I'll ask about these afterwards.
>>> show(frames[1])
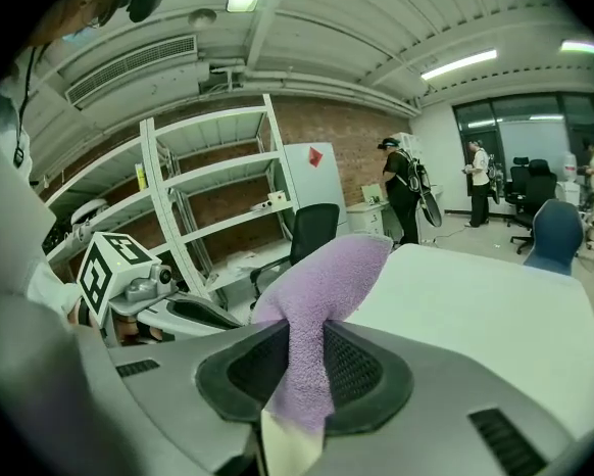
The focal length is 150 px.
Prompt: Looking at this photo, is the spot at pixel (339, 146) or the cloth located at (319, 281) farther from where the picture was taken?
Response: The spot at pixel (339, 146).

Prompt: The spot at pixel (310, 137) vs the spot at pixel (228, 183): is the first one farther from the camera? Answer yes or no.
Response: Yes.

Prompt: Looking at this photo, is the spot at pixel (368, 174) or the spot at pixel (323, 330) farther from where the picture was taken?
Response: The spot at pixel (368, 174).

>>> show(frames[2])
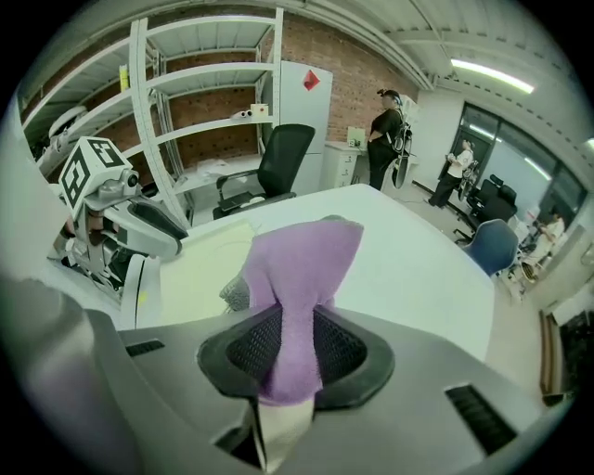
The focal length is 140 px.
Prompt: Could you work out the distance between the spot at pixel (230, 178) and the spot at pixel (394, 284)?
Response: 1.13 m.

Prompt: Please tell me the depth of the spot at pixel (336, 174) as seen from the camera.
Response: 1.81 m.

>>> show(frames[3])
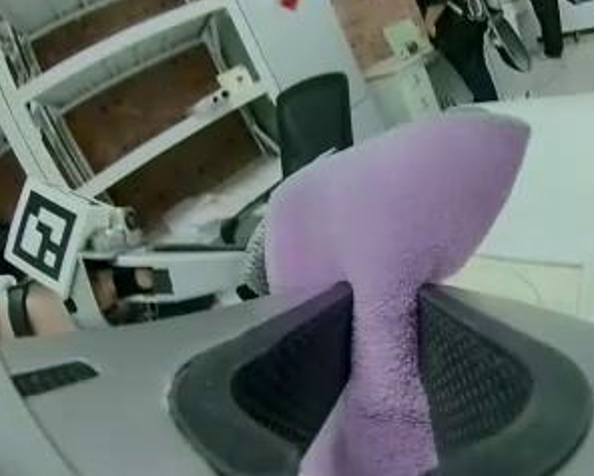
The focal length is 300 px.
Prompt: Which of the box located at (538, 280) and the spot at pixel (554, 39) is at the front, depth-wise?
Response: The box located at (538, 280).

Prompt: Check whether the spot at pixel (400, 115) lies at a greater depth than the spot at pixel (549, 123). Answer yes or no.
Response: Yes.

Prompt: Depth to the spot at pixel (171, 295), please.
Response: 0.24 m.

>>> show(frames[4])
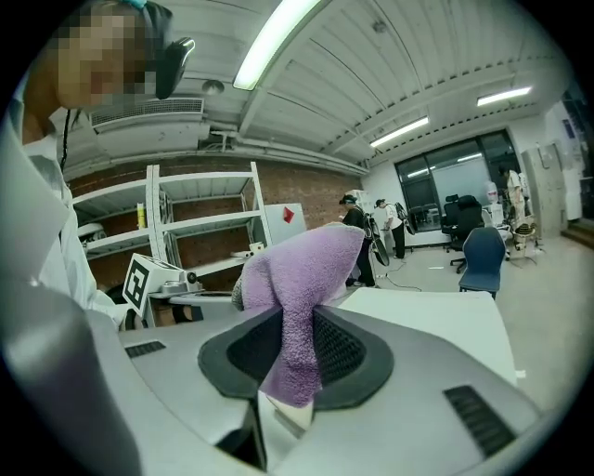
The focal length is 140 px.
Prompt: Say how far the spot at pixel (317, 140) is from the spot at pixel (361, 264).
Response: 2.64 m.

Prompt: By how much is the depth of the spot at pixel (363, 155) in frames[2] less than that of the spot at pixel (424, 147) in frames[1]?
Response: 0.94 m.

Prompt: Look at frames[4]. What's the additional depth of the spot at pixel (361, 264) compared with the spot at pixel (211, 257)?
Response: 0.46 m.

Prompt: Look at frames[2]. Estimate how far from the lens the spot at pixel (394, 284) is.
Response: 0.23 m.

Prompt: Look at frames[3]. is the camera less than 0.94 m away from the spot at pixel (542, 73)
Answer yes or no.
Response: No.

